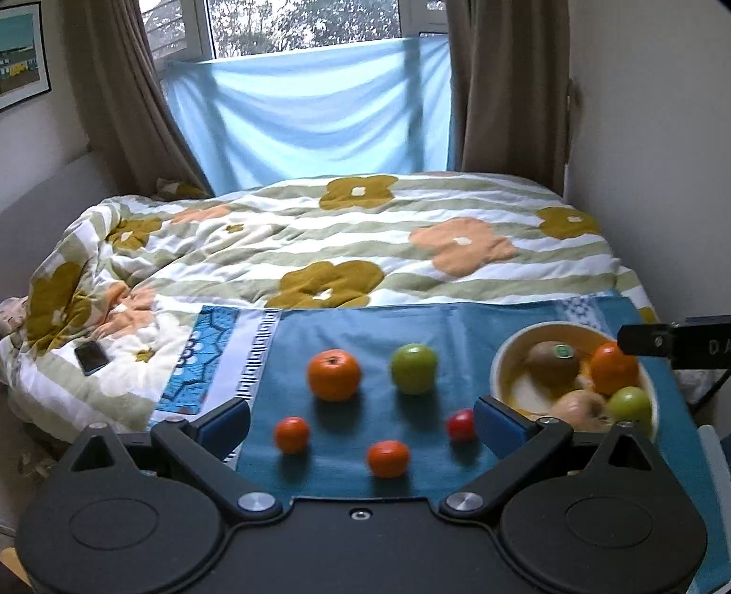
Find the depth of the brownish apple at pixel x=580, y=409. (in centimeters)
25.0 cm

Which is closer: the small red fruit at pixel x=462, y=424, the phone at pixel x=91, y=358?
The small red fruit

Is the separation between the cream bowl at pixel x=504, y=354 and the camera under 63 cm?
Yep

How far away does the green apple at pixel x=630, y=404 sit from the point where this was shot? (in centimeters)
25.7 cm

Relative to the camera, is the kiwi at pixel x=554, y=364 farther off than the blue cloth at pixel x=377, y=328?
Nope

